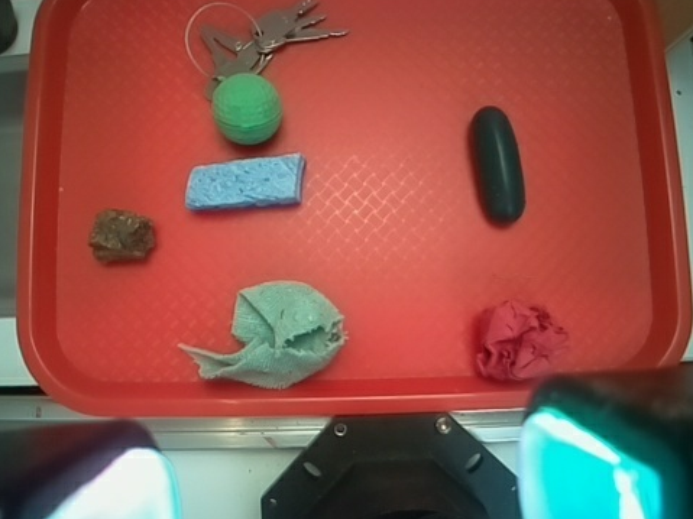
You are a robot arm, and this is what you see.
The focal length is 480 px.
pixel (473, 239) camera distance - 11.6 inches.
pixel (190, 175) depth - 11.1 inches.
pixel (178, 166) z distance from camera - 11.9 inches.
